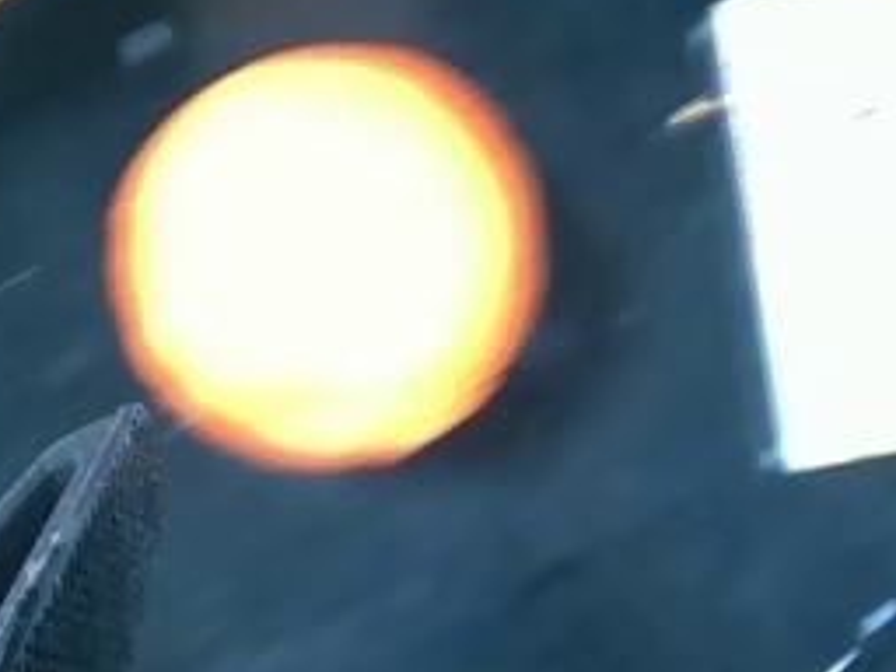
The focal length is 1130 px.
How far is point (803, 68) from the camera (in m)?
0.23
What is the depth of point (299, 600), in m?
0.24
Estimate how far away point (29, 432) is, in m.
0.24
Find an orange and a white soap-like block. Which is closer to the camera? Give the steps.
Orange: pixel (323, 211), depth ≈ 17.4 cm
White soap-like block: pixel (876, 64), depth ≈ 23.1 cm
Compare the depths: 17.4 < 23.1
Closer to the camera: orange
